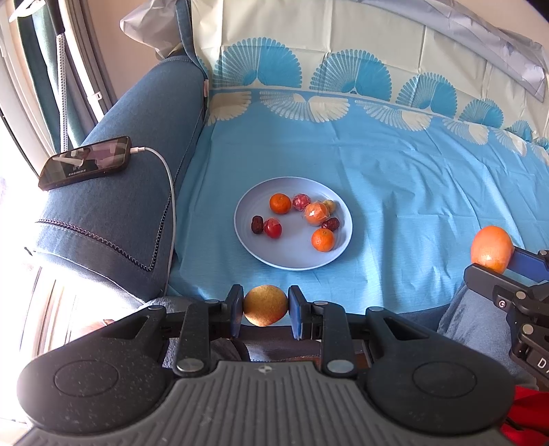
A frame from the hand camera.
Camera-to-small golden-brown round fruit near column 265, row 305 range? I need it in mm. It's roughly 131 millimeters from the lens.
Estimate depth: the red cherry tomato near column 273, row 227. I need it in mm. Looks like 409 millimeters.
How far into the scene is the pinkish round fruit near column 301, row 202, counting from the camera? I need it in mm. The camera is 443 millimeters from the pinkish round fruit near column 301, row 202.
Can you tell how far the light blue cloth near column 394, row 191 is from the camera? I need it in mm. 488 millimeters or so.
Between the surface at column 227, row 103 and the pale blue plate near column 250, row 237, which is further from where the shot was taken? The surface at column 227, row 103 is farther.
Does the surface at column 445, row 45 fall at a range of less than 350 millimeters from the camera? No
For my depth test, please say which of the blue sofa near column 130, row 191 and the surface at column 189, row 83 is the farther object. I'd go with the surface at column 189, row 83.
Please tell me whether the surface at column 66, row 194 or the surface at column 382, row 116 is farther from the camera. That would be the surface at column 382, row 116.
